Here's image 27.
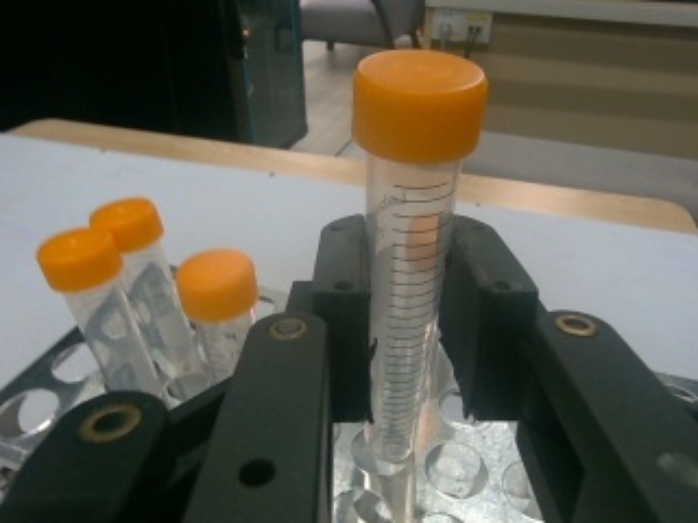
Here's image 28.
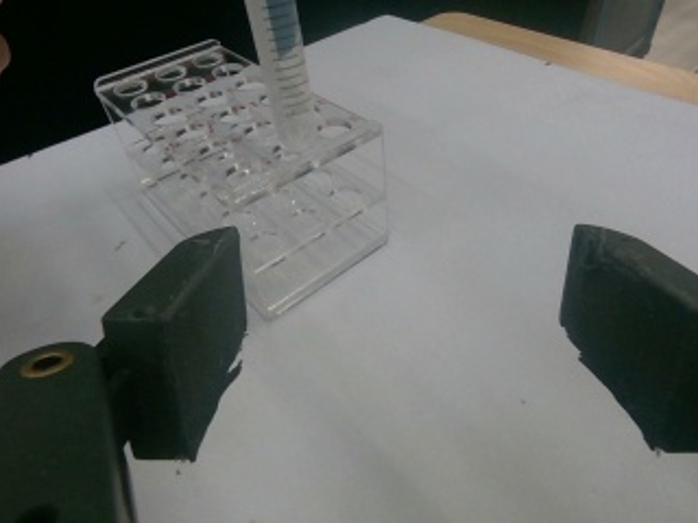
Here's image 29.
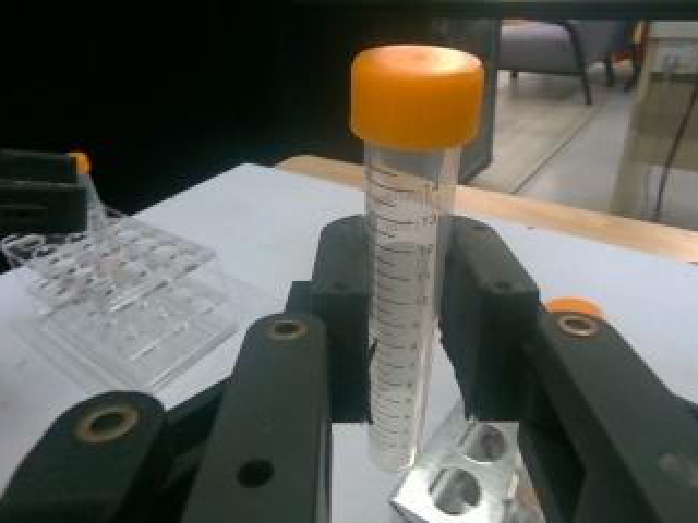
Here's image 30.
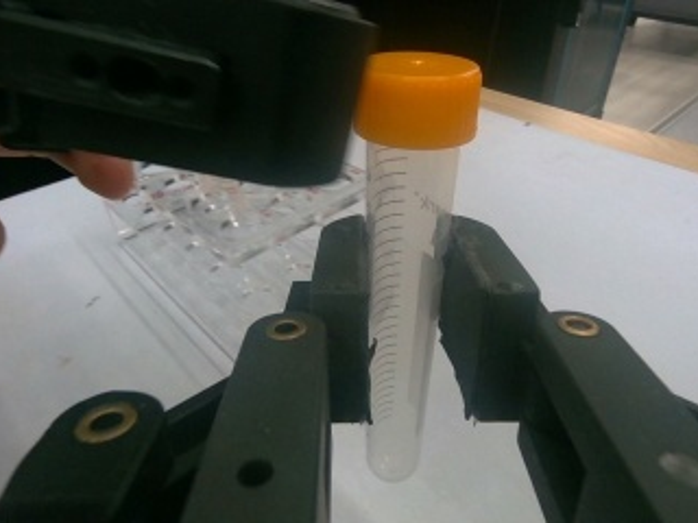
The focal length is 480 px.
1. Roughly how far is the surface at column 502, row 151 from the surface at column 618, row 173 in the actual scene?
Approx. 0.087 m.
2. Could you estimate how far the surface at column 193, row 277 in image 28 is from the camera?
Approx. 0.081 m.
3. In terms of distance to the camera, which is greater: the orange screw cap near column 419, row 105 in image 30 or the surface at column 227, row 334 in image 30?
The surface at column 227, row 334 in image 30.
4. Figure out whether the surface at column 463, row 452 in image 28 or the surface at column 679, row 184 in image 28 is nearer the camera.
The surface at column 463, row 452 in image 28.
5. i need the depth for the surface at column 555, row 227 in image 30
Approx. 0.294 m.
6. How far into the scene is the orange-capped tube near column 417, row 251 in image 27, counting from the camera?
Approx. 0.079 m.
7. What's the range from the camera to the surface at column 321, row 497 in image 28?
Approx. 0.171 m.
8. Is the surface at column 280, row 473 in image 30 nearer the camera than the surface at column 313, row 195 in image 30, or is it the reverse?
The surface at column 280, row 473 in image 30.
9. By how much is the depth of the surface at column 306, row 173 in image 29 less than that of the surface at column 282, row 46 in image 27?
1.163 m.
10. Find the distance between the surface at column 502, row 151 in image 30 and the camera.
Approx. 0.378 m.
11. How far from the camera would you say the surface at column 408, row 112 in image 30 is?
Approx. 0.066 m.
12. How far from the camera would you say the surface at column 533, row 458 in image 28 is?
Approx. 0.173 m.
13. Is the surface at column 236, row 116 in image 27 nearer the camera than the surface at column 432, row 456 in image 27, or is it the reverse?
The surface at column 432, row 456 in image 27.
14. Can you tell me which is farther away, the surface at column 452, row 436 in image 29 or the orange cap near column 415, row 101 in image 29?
The surface at column 452, row 436 in image 29.
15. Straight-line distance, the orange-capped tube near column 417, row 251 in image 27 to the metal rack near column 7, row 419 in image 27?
Approx. 0.157 m.
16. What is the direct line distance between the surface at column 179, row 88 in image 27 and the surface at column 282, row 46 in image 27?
Approx. 0.551 m.
